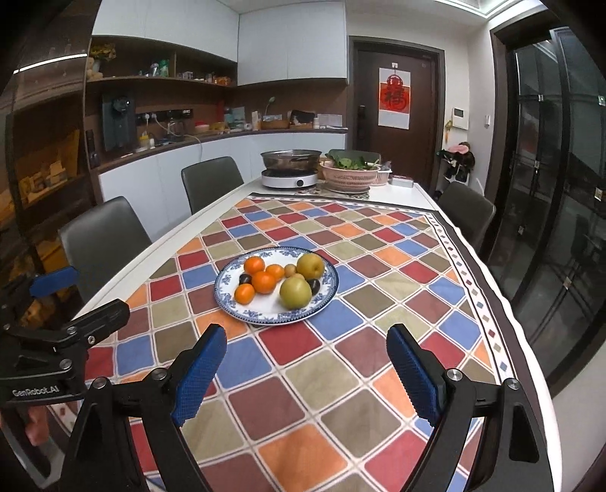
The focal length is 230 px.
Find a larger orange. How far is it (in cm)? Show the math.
Pixel: (264, 282)
Opposite edges: (251, 282), (276, 282)
Apparent span = 276 - 251 = 25 px
Real span ≈ 4.1 cm
Distance = focal length × real span / apparent span = 230 × 4.1 / 25 = 37.7 cm
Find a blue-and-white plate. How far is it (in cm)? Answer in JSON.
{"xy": [266, 310], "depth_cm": 35.5}
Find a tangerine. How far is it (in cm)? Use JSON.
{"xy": [255, 263], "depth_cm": 41.6}
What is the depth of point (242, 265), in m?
0.449
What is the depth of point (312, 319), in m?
0.344
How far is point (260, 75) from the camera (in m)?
1.591
